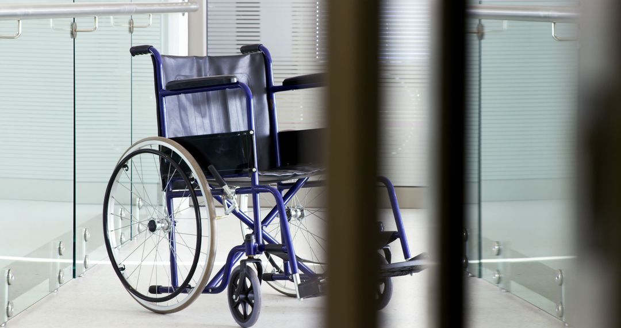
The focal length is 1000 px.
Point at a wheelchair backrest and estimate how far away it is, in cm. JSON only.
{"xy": [221, 100], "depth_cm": 358.1}
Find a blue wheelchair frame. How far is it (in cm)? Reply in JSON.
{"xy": [255, 185], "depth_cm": 309.5}
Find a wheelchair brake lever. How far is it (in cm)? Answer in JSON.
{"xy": [226, 190], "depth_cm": 309.6}
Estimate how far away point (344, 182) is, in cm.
136.1
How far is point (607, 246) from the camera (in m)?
1.364
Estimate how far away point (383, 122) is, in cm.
136.1
